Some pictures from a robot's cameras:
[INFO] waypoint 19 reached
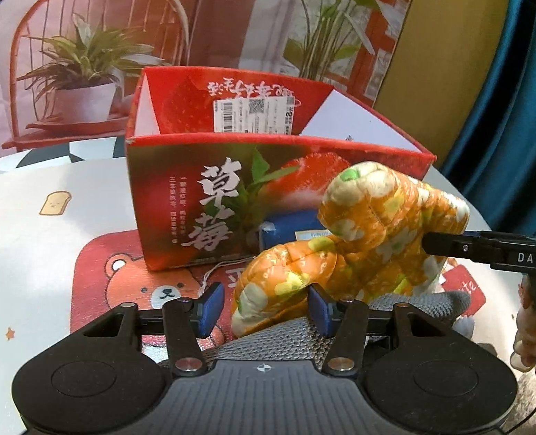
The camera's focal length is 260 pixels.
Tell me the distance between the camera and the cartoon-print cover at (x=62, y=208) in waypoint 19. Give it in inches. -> 8.6 inches
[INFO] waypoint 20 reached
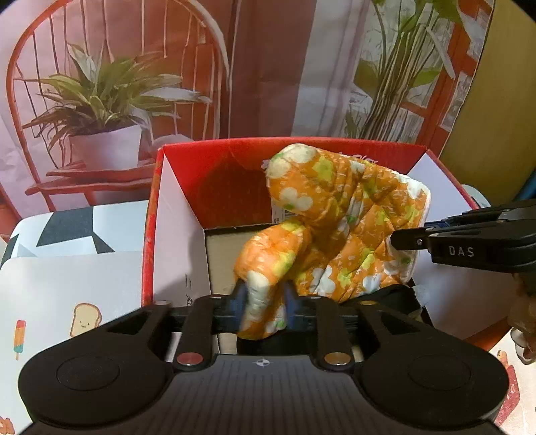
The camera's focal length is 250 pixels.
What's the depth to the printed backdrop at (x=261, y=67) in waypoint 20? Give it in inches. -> 11.9 inches
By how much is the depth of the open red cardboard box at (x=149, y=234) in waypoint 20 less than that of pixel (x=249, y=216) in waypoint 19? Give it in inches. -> 2.5 inches
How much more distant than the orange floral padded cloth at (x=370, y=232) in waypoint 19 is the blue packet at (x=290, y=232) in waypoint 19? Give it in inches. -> 2.1 inches
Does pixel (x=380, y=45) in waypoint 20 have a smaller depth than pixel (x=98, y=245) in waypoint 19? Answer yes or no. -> no
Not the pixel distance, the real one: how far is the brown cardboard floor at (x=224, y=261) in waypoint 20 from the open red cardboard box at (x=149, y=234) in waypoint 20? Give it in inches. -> 5.2 inches
